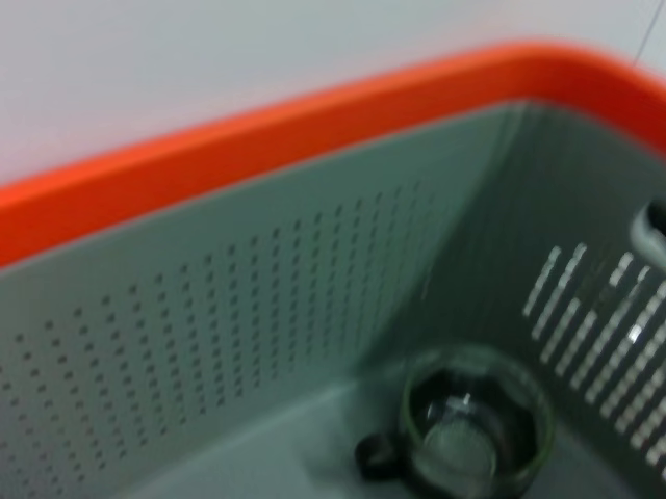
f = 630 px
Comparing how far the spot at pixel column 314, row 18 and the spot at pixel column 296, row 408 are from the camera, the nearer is the spot at pixel column 314, row 18.
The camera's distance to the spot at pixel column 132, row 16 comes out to 0.198 meters.
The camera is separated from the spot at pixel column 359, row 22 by 0.244 meters.
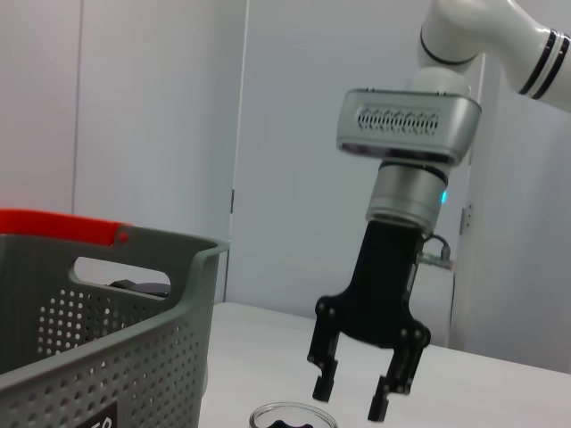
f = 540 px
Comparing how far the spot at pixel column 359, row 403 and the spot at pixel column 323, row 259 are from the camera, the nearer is the spot at pixel column 359, row 403.
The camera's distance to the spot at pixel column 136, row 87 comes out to 0.686 meters.
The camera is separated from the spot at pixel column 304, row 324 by 0.901 meters.
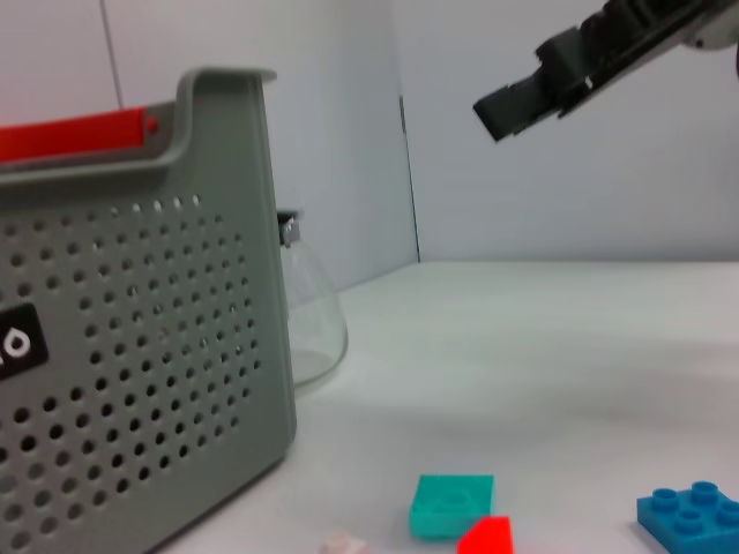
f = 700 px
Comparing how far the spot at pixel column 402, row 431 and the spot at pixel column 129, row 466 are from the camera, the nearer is the spot at pixel column 129, row 466.
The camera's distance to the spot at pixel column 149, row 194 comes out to 0.275 meters.
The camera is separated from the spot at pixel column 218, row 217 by 0.308 meters.
